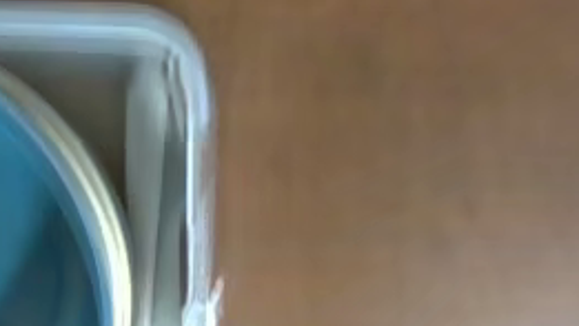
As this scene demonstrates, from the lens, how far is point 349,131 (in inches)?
11.35

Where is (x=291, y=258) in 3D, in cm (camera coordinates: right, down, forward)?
(0.0, 3.9, 29.3)

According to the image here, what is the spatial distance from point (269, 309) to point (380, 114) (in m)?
0.089

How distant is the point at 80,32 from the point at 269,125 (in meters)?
0.106

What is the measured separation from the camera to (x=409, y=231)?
29.1cm

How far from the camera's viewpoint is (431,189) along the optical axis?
289 mm

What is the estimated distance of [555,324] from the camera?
291 millimetres

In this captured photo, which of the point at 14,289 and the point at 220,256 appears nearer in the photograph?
the point at 14,289

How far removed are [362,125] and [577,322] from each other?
0.113 meters

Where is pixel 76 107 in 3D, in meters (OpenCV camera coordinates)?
(-0.087, -0.023, 0.289)

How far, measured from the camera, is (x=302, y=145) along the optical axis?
289mm

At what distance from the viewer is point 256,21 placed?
286mm

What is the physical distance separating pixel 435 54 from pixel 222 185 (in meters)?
0.094

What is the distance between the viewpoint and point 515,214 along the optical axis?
28.8 cm

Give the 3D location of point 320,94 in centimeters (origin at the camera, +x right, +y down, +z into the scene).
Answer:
(1.1, -2.6, 28.8)

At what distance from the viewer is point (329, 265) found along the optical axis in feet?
0.960

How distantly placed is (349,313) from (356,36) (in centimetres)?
10.8

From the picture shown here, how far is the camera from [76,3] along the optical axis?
288 millimetres

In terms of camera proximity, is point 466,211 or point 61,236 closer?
point 61,236

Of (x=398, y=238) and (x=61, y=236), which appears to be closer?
(x=61, y=236)
